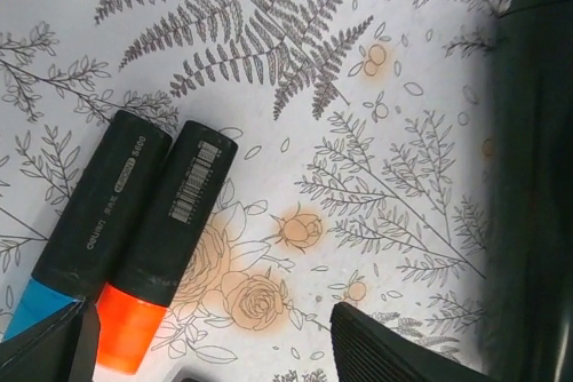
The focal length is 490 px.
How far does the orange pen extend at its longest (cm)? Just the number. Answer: 10.4
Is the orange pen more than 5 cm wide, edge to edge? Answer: No.
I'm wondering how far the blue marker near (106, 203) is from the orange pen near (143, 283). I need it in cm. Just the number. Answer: 3.4
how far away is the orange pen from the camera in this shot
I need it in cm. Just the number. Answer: 19.4
